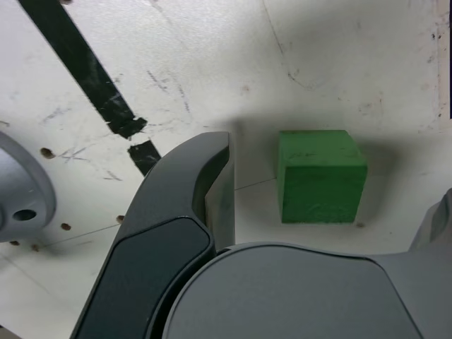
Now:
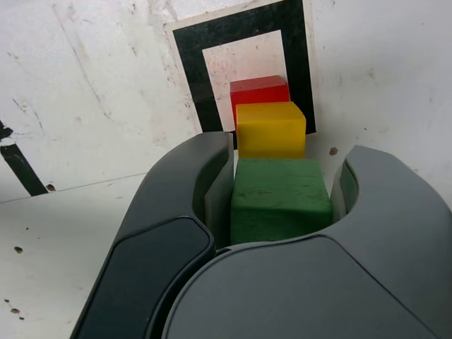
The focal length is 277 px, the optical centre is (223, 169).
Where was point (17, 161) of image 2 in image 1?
[151, 164]
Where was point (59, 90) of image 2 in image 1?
[220, 45]
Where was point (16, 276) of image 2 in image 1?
hidden
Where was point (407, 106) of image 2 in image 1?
out of view
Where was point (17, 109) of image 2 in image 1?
[154, 88]
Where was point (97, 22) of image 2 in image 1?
out of view
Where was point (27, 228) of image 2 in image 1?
hidden
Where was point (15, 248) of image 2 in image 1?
hidden
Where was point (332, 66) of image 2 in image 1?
out of view
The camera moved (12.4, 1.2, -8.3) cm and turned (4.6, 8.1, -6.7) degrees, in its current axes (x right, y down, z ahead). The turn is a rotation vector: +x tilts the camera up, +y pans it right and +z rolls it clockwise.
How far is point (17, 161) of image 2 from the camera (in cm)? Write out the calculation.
In image 1: (151, 164)
Lens distortion: small
Without the rotation = (151, 164) rotated by (-4.6, -8.1, 6.7) degrees = (107, 175)
Shift in x = 107 - 17 = 90 px
Pixels from centre = 107 - 223 = -116 px
Depth = (focal length * move right - pixels from centre * move ahead) / shift = (277 * 12.4 - (-116) * (-8.3)) / 90 = (3434.8 - 962.8) / 90 = 2472 / 90 = 27.5 cm
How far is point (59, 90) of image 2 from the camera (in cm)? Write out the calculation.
In image 1: (220, 45)
Lens distortion: small
Without the rotation = (220, 45) rotated by (-4.6, -8.1, 6.7) degrees = (194, 68)
Shift in x = 194 - 59 = 135 px
Pixels from centre = 194 - 223 = -29 px
Depth = (focal length * move right - pixels from centre * move ahead) / shift = (277 * 12.4 - (-29) * (-8.3)) / 135 = (3434.8 - 240.7) / 135 = 3194.1 / 135 = 23.7 cm
